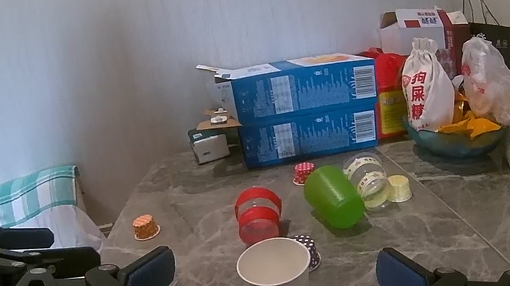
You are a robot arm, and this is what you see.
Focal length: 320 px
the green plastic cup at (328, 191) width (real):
6.3 cm.
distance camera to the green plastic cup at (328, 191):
44.9 cm.
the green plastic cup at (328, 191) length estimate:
9.9 cm.
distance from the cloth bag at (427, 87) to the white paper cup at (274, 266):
45.9 cm.
